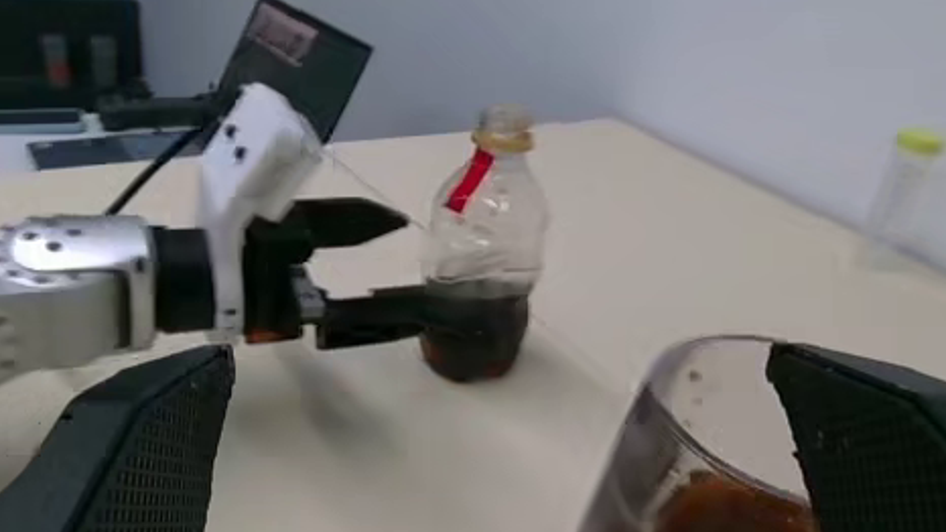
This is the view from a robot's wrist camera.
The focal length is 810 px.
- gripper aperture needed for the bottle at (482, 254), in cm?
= 6
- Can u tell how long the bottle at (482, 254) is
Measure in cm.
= 15
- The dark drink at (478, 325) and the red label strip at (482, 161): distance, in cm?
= 9
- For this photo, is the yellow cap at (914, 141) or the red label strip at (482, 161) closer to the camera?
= red label strip
